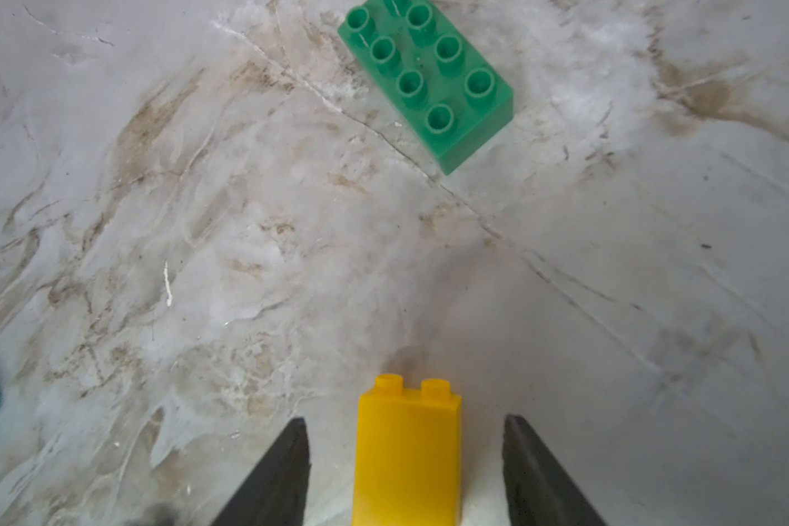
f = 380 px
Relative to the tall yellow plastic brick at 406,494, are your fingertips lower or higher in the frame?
higher
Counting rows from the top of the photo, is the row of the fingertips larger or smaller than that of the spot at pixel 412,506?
smaller
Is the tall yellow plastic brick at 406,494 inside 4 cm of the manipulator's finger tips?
yes
